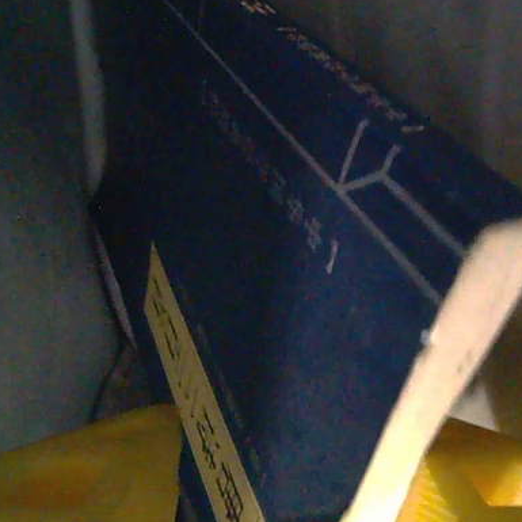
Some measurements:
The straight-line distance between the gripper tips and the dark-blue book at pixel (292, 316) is 3.3 cm.
